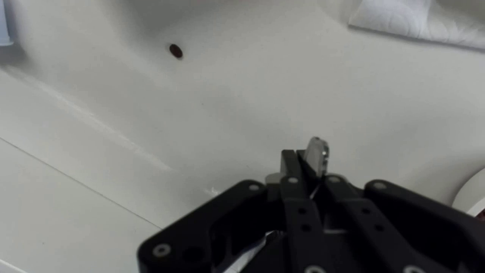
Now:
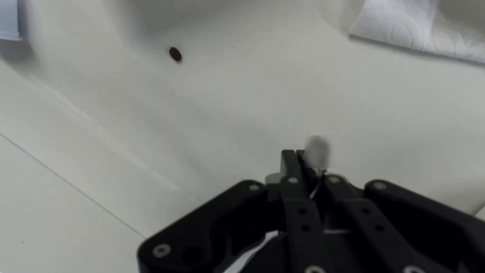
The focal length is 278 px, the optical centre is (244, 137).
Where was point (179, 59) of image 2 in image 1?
[179, 55]
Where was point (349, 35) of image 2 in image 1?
[348, 25]
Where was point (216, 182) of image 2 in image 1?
[223, 170]
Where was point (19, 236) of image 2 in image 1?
[32, 232]
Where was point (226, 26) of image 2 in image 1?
[226, 21]
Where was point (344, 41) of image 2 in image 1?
[344, 32]
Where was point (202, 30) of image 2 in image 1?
[201, 26]
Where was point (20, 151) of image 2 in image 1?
[23, 152]
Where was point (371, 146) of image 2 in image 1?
[370, 129]
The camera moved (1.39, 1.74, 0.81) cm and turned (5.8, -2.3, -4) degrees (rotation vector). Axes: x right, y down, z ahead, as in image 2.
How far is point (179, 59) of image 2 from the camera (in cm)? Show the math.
Same point in image 1: (179, 55)
Lens distortion: small
Without the rotation = (179, 55) rotated by (-5.8, 2.3, 4) degrees = (197, 82)
Parallax in y = 82 − 59 = 23 px
Pixels from centre = 82 − 137 = -55 px
Depth = (focal length × move down − pixels from centre × move ahead) / parallax = (278 × 1.74 − (-55) × 0.81) / 23 = (483.72 − (-44.55)) / 23 = 528.27 / 23 = 23.0 cm
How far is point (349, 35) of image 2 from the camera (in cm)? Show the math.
Same point in image 1: (348, 25)
Lens distortion: small
Without the rotation = (348, 25) rotated by (-5.8, 2.3, 4) degrees = (364, 63)
Parallax in y = 63 − 35 = 28 px
Pixels from centre = 63 − 137 = -74 px
Depth = (focal length × move down − pixels from centre × move ahead) / parallax = (278 × 1.74 − (-74) × 0.81) / 28 = (483.72 − (-59.94)) / 28 = 543.66 / 28 = 19.4 cm
